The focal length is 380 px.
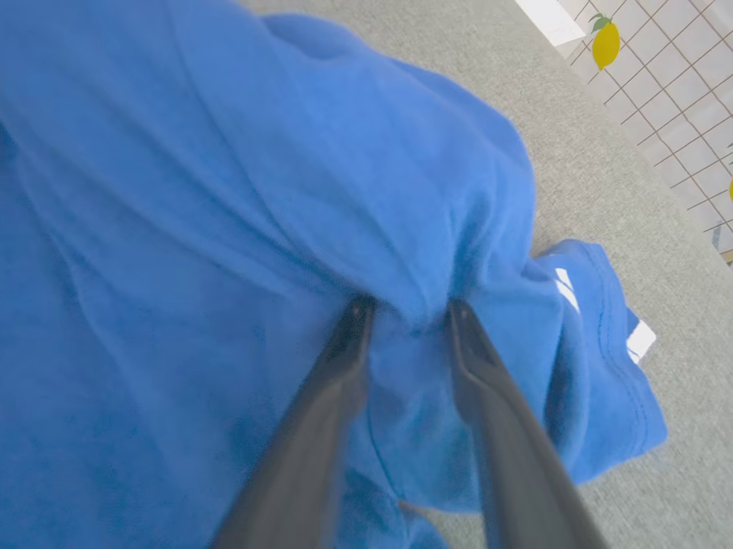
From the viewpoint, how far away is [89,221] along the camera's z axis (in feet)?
0.325

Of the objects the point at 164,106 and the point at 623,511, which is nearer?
the point at 164,106

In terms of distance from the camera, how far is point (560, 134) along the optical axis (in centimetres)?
21.0

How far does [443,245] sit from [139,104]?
7.2 cm

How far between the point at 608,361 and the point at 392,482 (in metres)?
0.082

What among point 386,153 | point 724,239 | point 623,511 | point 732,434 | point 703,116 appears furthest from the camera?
point 724,239

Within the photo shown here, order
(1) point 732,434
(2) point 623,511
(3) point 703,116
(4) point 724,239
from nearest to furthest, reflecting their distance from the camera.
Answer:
(2) point 623,511 → (1) point 732,434 → (3) point 703,116 → (4) point 724,239

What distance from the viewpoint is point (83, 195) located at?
0.316 feet

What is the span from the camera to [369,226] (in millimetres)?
81

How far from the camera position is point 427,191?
0.266 feet

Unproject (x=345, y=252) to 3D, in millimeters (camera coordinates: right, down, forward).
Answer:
(-4, -5, 83)

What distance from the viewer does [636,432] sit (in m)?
0.114

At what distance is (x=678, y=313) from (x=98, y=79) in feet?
0.836

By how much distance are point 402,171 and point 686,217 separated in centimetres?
24.5

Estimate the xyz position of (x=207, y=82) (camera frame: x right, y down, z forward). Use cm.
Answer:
(-3.3, -4.1, 8.1)

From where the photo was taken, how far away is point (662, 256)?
200 millimetres

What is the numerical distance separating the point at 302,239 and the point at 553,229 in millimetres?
144

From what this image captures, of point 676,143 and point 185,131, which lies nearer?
point 185,131

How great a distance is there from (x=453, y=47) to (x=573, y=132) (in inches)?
3.37

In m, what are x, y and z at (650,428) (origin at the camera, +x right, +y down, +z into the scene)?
(0.095, 0.051, 0.118)

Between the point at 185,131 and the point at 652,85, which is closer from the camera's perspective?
the point at 185,131

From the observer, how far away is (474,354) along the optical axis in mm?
76

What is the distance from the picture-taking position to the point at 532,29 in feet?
0.800
